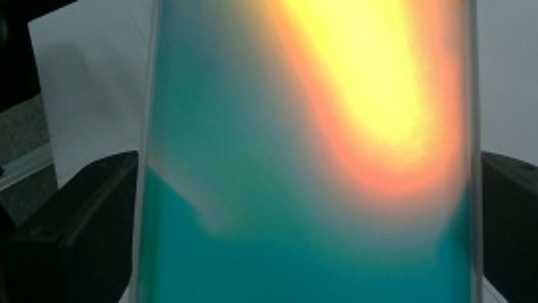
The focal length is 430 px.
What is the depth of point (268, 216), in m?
0.08
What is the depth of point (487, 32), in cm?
31.7
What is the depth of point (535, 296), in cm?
7.5
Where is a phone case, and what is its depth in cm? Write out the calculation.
Position in the image: (307, 282)
Edge pixels: (143, 156), (477, 156)
Size in the image = 477 - 143 = 334 px
True size ≈ 6.5 cm
Distance from the camera = focal length · true size / size in the image = 430 · 6.5 / 334 = 8.4 cm
